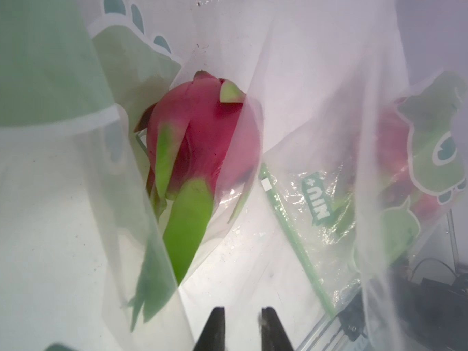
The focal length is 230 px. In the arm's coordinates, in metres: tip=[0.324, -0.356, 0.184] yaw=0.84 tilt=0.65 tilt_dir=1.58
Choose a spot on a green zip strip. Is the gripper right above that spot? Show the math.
Green zip strip: pixel (287, 222)
Going straight down, the gripper lands at: (168, 235)
Error right in the picture ≈ 0.149 m
Error up in the picture ≈ 0.001 m
Picture right, in the arm's axes = (cos(yaw), sin(yaw)) = (cos(0.84), sin(0.84)) = (0.667, 0.745)
Picture up, in the arm's axes = (-sin(yaw), cos(yaw)) = (-0.745, 0.667)
Move = error right · picture right + error up · picture up = 0.149 · (0.667, 0.745) + 0.001 · (-0.745, 0.667) = (0.099, 0.112) m
Goal = tip + move = (0.324, -0.356) + (0.099, 0.112) = (0.423, -0.244) m
Distance to move = √(0.099² + 0.112²) = 0.149 m
Lined up (within 0.02 m)? 0.149 ≥ 0.02, so no
